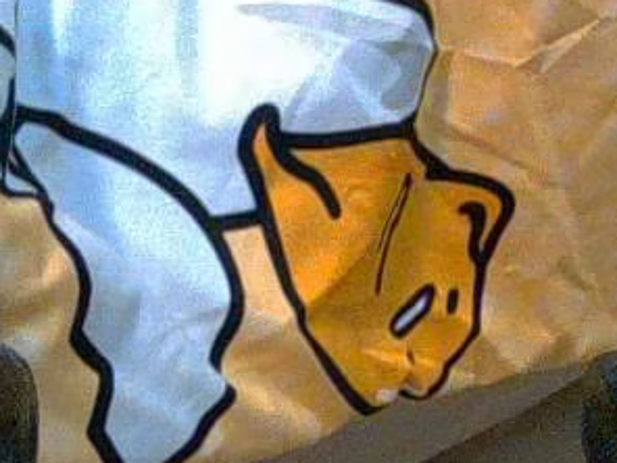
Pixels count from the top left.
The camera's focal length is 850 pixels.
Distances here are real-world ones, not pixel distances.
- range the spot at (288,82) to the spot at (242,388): 0.106 meters
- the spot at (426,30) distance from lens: 0.315 meters
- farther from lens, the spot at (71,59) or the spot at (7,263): the spot at (71,59)
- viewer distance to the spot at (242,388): 0.281 meters
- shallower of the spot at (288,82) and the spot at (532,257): the spot at (288,82)
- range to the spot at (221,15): 0.291 meters
